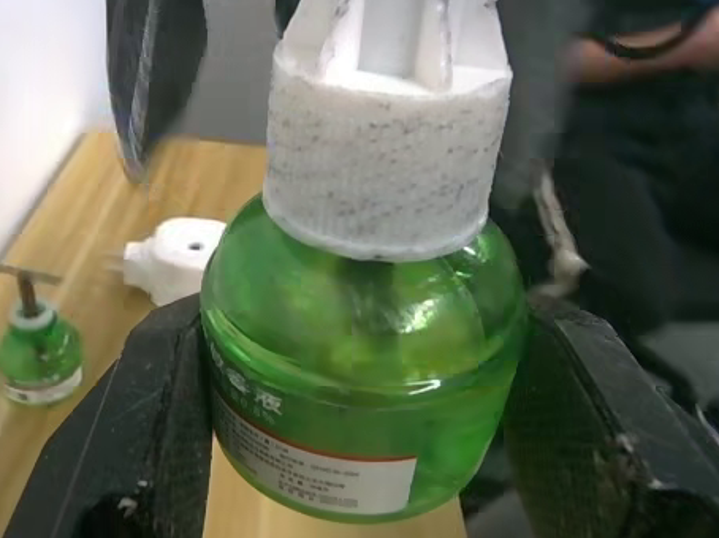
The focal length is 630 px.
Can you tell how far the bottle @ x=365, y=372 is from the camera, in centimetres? 6.8 centimetres
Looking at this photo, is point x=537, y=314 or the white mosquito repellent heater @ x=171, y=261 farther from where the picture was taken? the white mosquito repellent heater @ x=171, y=261
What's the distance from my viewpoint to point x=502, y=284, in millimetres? 76 millimetres
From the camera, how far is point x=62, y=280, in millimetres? 393 millimetres
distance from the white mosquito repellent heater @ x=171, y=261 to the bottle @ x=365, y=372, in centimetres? 31.5 centimetres
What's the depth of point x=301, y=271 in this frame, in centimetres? 6.8 centimetres
